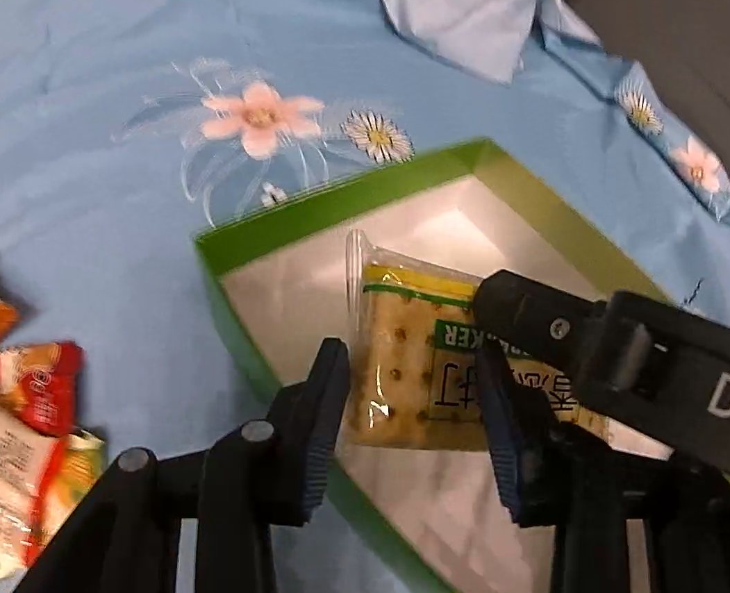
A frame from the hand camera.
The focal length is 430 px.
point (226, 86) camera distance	361 mm.
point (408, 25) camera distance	484 mm.
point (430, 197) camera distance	269 mm.
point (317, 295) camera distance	254 mm.
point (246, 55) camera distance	398 mm.
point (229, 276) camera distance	213 mm.
